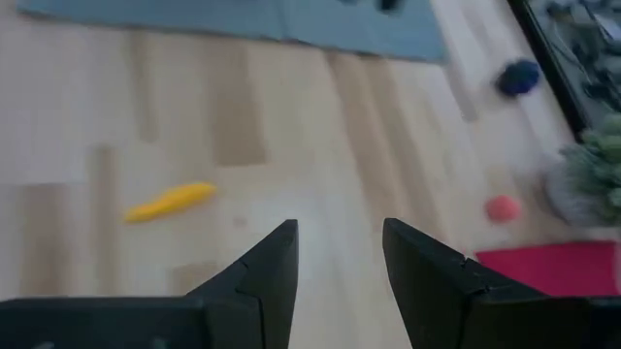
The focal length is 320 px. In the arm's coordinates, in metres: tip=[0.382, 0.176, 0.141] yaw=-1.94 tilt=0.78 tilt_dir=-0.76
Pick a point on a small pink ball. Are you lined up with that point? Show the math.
Small pink ball: pixel (503, 207)
Spot straight below the gripper: (256, 263)
Offset right in the image ≈ 0.266 m
Offset up in the image ≈ 0.066 m
Image right, in the arm's axes = (cos(yaw), sin(yaw)) = (cos(-1.94), sin(-1.94)) = (-0.361, -0.933)
Image up, in the arm's axes = (-sin(yaw), cos(yaw)) = (0.933, -0.361)
Move = offset right × image right + offset up × image up = 0.266 × (-0.361, -0.933) + 0.066 × (0.933, -0.361) = (-0.034, -0.272) m
Target = tip + move = (0.382, 0.176) + (-0.034, -0.272) = (0.348, -0.096) m
Length of the move = √((-0.034)² + (-0.272)²) = 0.274 m
Lined up (within 0.02 m)? 0.274 ≥ 0.02, so no
